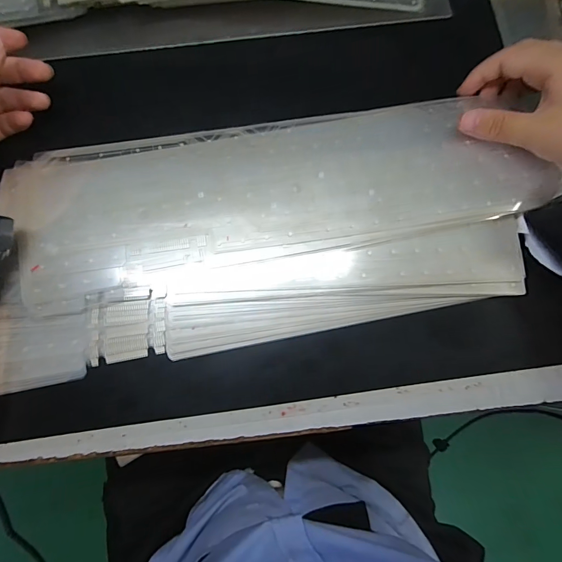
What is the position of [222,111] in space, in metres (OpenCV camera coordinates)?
(-0.082, -0.234, 0.483)

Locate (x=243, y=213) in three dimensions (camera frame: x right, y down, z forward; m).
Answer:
(-0.030, -0.054, 0.281)

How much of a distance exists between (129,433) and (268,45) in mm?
461

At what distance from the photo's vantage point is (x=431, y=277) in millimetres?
292

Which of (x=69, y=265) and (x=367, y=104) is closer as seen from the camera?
(x=69, y=265)

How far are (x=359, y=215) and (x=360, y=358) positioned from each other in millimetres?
113

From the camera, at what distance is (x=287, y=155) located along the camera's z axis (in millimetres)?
296

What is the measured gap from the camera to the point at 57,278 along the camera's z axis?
26.3 centimetres

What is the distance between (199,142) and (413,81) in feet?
1.000

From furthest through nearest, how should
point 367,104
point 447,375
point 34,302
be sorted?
1. point 367,104
2. point 447,375
3. point 34,302

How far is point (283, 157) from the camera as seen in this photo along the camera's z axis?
0.295 metres

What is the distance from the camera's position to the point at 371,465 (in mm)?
465

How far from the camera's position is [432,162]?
0.296 metres

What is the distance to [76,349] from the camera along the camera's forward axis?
26.8 centimetres

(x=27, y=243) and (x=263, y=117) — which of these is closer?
(x=27, y=243)

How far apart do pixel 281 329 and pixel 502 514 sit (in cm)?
55.8

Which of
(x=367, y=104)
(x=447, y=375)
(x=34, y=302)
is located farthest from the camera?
(x=367, y=104)

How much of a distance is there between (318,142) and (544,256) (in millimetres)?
209

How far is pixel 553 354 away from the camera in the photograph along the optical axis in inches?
12.23

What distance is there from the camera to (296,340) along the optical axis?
28.4 cm

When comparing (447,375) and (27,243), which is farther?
(447,375)

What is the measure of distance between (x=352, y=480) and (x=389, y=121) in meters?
0.407

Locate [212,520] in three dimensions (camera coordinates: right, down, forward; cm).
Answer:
(-7.9, 27.2, 41.1)
